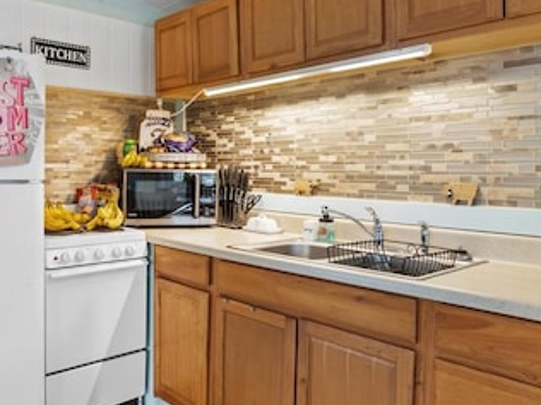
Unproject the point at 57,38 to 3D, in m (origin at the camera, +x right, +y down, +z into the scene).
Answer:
(-1.19, -0.92, 2.69)

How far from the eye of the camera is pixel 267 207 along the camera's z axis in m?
2.91

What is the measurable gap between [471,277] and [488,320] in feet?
0.87

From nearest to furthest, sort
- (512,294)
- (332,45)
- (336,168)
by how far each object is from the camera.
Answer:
1. (512,294)
2. (332,45)
3. (336,168)

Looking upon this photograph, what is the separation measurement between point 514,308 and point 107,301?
1688mm

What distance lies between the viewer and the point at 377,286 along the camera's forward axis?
5.52 ft

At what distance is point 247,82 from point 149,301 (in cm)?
120

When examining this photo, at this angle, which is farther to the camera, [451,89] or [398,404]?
[451,89]

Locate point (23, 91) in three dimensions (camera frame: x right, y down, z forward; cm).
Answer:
(-97, -44, 189)

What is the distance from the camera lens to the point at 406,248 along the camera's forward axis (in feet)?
7.46

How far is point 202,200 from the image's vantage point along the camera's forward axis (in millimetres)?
2873

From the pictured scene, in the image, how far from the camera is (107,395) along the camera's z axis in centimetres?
244

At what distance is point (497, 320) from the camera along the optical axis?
1474mm

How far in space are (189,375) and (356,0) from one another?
176cm

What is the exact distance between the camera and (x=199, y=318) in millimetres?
2308

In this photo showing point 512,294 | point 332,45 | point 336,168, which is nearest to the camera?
point 512,294

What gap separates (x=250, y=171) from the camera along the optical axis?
3037mm

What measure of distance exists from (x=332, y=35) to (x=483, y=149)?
0.74 m

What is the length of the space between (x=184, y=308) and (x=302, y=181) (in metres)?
0.88

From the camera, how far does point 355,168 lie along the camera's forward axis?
2.54 meters

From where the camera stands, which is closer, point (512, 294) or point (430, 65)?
point (512, 294)

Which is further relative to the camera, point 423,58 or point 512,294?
point 423,58

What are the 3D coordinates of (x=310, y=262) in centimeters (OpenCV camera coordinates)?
(13, 21, 189)
